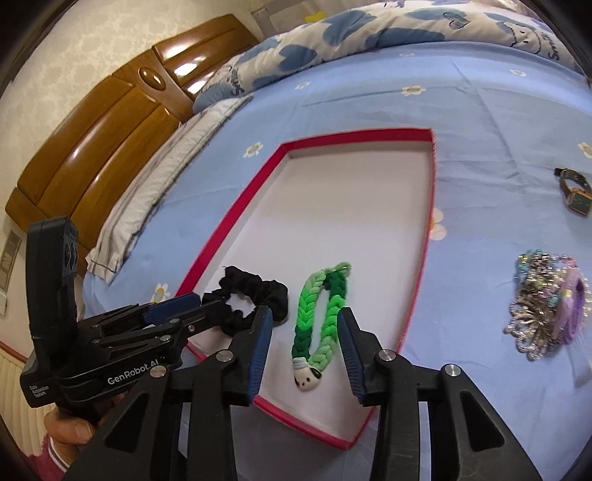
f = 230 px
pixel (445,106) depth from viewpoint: 24 centimetres
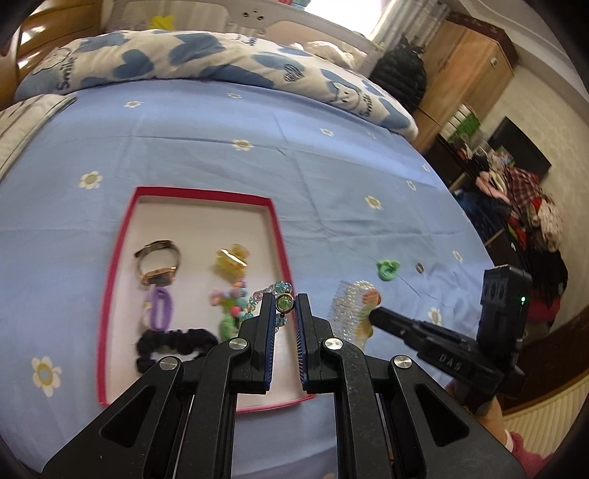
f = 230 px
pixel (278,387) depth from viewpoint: 21 centimetres
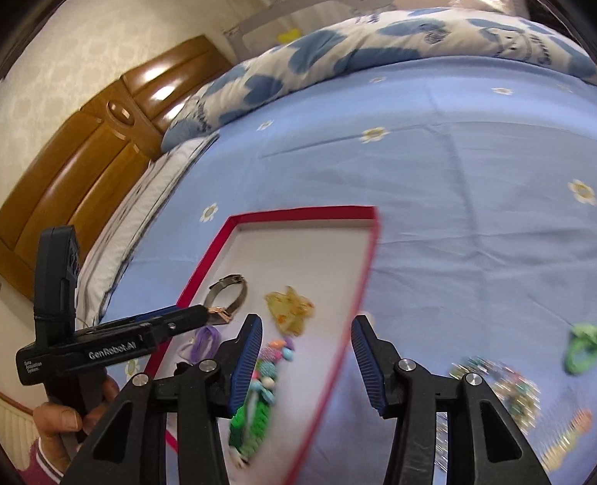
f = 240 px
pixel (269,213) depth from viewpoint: 30 centimetres
